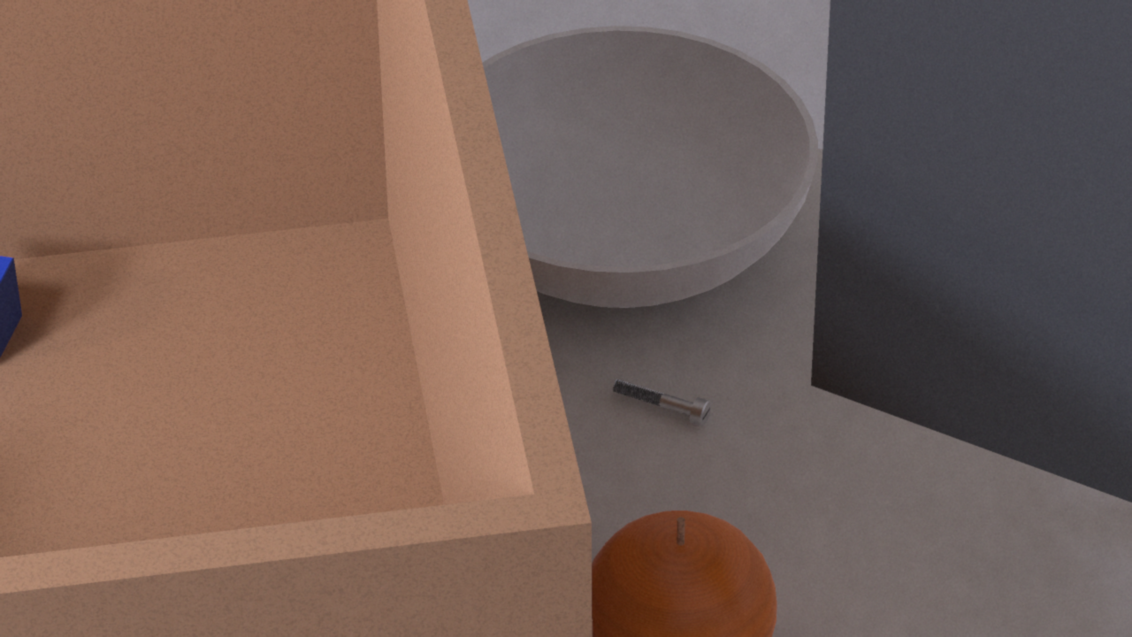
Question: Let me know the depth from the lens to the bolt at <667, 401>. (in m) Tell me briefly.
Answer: Depth: 1.26 metres.

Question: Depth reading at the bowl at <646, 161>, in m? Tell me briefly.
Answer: 1.36 metres or so.

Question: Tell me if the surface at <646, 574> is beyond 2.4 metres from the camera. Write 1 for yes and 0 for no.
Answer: 0

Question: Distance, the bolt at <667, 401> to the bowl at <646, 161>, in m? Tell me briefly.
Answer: Around 0.13 metres, point to point.

